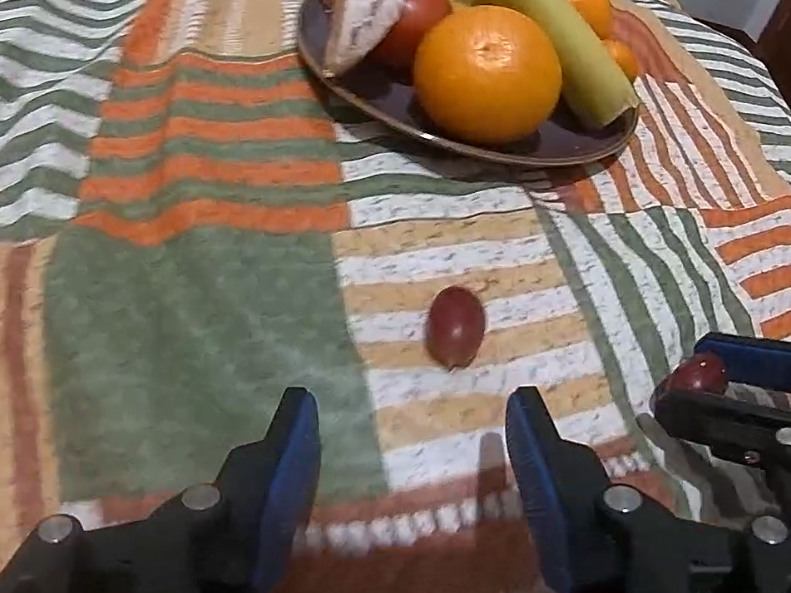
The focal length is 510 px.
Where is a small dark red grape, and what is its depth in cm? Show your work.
Pixel: (457, 322)
Endpoints: (448, 369), (462, 286)
Apparent size = √((462 − 448)² + (369 − 286)²) = 84 px
Actual size ≈ 2.7 cm
Distance from the camera = focal length × actual size / apparent size = 510 × 2.7 / 84 = 16.4 cm
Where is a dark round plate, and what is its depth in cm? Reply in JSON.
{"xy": [373, 89], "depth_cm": 22.8}
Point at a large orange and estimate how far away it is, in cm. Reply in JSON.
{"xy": [485, 70], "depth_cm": 19.0}
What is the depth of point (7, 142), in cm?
17.6
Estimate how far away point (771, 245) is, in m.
0.239
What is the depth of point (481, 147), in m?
0.212
